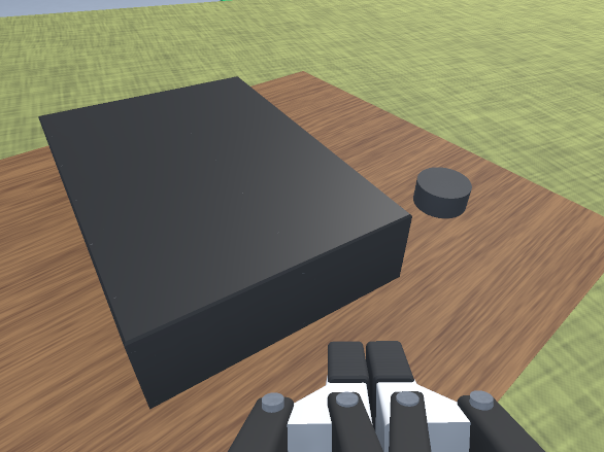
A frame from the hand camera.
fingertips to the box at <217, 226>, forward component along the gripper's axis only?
49 millimetres
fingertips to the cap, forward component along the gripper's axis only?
113 millimetres
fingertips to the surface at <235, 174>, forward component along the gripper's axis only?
79 millimetres
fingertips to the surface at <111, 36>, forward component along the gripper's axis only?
338 millimetres
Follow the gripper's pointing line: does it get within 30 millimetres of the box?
no
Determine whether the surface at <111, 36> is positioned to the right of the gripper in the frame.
no
